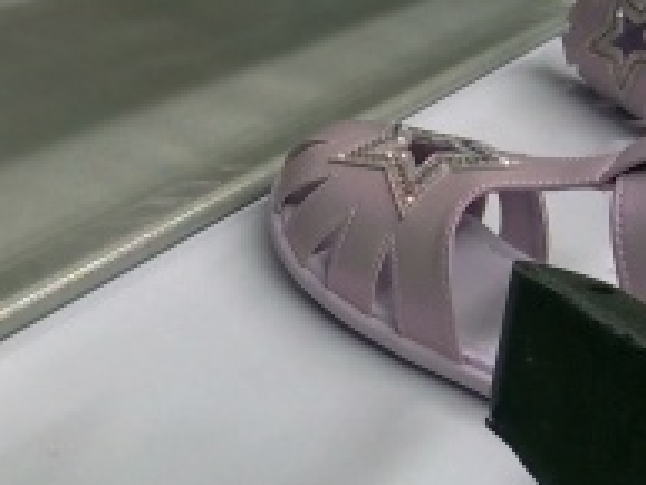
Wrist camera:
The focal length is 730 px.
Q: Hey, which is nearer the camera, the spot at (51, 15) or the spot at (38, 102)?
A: spot at (38, 102)
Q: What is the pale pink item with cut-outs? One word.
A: Sandal
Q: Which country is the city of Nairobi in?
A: Nairobi is in Kenya.
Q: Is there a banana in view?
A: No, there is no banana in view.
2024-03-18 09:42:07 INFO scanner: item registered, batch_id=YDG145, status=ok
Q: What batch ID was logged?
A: YDG145
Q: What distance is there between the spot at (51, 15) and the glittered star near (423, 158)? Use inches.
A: 9.2
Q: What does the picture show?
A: A pinkish-lilac sandal with a sparkly star sits on a white surface beside a metallic edge, with part of a similar item at the upper right and a dark gripper finger in front.
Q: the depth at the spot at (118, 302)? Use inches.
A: 8.4
